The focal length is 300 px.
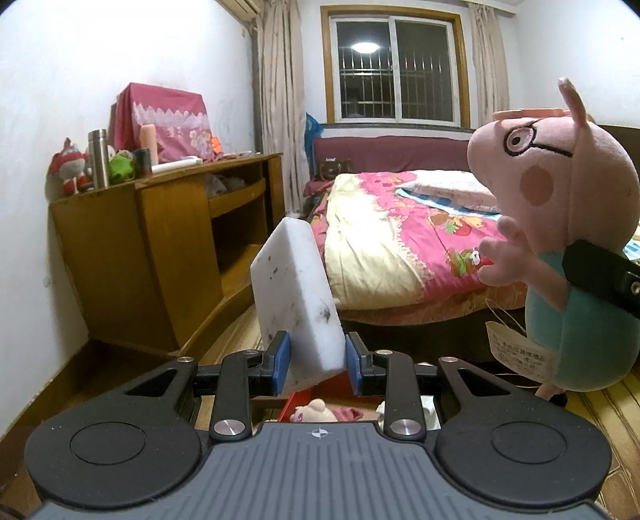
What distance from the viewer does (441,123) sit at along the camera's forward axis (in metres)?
2.681

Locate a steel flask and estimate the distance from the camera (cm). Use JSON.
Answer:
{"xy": [98, 158], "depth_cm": 66.6}

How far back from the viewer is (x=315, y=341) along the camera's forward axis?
0.465 ft

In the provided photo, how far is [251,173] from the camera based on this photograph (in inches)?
55.68

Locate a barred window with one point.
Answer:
[394,70]

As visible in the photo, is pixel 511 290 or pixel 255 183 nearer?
pixel 511 290

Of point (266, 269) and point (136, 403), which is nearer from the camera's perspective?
point (136, 403)

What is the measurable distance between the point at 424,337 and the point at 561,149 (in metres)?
0.586

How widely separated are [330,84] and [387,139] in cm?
85.2

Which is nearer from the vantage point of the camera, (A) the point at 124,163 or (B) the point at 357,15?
(A) the point at 124,163

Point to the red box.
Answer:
(296, 400)

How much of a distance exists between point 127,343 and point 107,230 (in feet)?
1.312

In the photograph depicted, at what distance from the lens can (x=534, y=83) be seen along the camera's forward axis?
79.57 inches

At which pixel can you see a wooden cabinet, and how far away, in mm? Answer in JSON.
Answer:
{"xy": [160, 248], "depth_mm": 726}

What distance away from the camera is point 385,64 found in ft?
8.457

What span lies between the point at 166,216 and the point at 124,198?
0.454 feet

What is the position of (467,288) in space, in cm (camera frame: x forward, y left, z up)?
(55.7, -30.1, -3.6)

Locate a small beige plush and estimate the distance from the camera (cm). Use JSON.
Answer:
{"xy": [314, 410], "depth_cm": 36.6}

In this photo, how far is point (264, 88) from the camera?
2.447 meters

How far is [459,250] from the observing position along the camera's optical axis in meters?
0.575

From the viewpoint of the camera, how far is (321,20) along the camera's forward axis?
7.557 ft

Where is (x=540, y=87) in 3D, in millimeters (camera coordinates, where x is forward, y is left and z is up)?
(1961, -2236, 1854)

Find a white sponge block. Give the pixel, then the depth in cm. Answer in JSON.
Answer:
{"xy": [294, 296], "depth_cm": 15.8}
